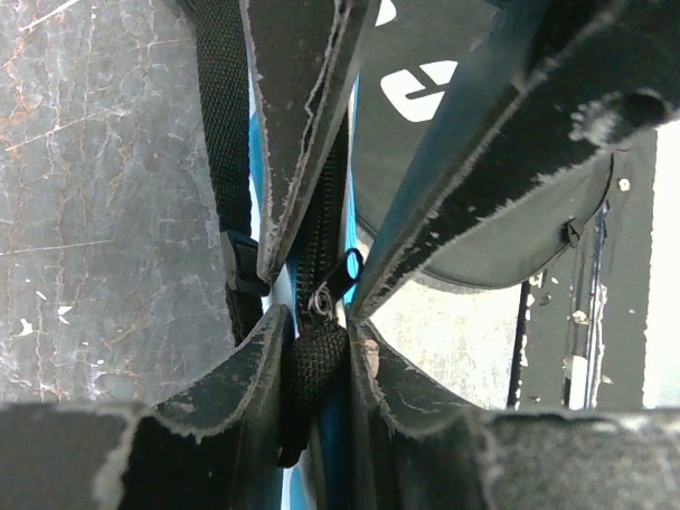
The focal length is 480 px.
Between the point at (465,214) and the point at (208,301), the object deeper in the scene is the point at (208,301).
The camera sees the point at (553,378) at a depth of 0.392 metres.
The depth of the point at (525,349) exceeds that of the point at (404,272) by 0.288 metres.
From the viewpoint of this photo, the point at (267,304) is 0.140 metres away.
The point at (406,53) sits 0.367 metres from the camera.
